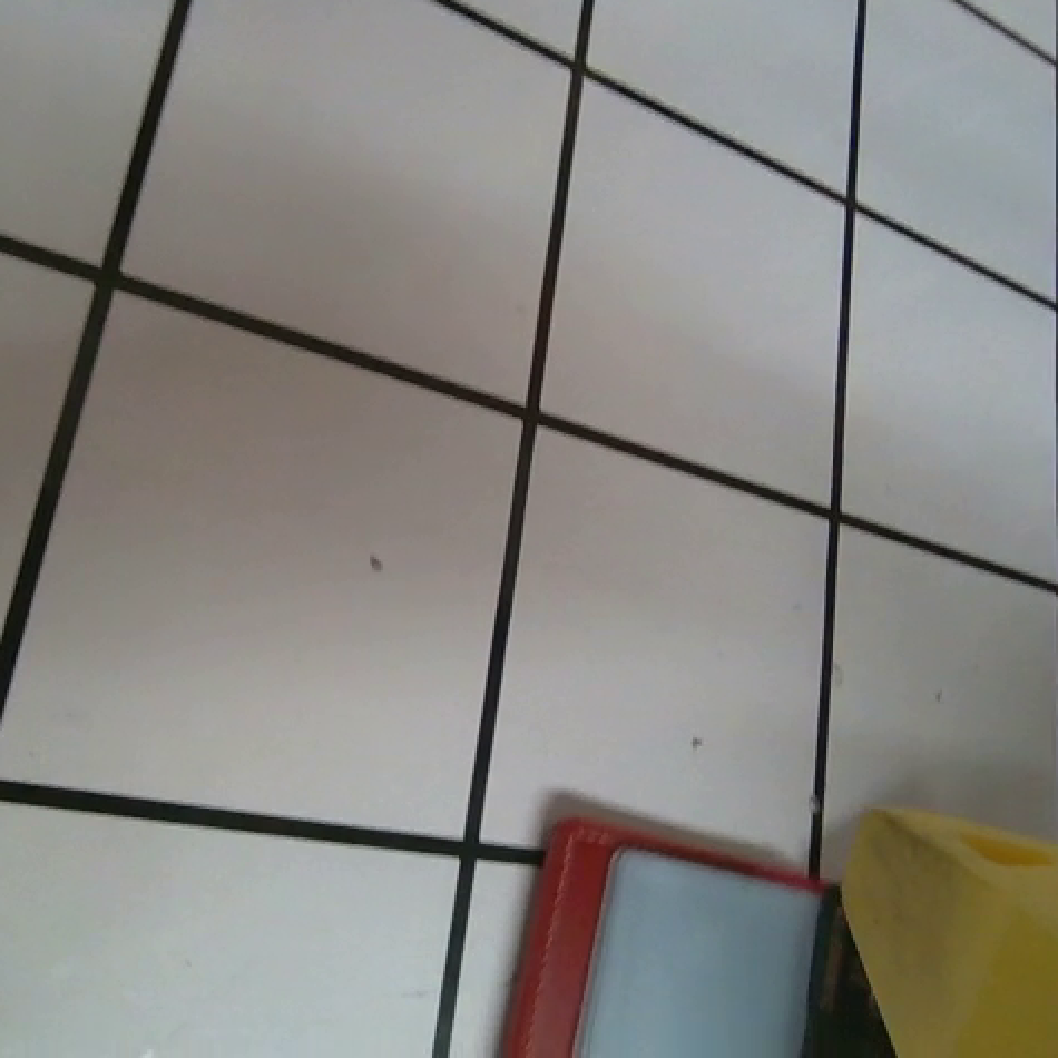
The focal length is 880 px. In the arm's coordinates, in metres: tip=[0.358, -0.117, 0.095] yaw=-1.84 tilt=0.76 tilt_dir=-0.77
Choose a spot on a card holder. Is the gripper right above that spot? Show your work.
Card holder: pixel (673, 947)
Going straight down, the gripper lands at: (225, 780)
Offset right in the image ≈ 0.107 m
Offset up in the image ≈ -0.042 m
Image right, in the arm's axes = (cos(yaw), sin(yaw)) = (cos(-1.84), sin(-1.84)) = (-0.266, -0.964)
Image up, in the arm's axes = (-sin(yaw), cos(yaw)) = (0.964, -0.266)
Move = offset right * image right + offset up * image up = 0.107 * (-0.266, -0.964) + (-0.042) * (0.964, -0.266) = (-0.069, -0.092) m
New position = tip + move = (0.358, -0.117) + (-0.069, -0.092) = (0.289, -0.209) m
Length of the move = sqrt((-0.069)^2 + (-0.092)^2) = 0.115 m
Lined up (within 0.02 m)? 0.115 >= 0.02, so no
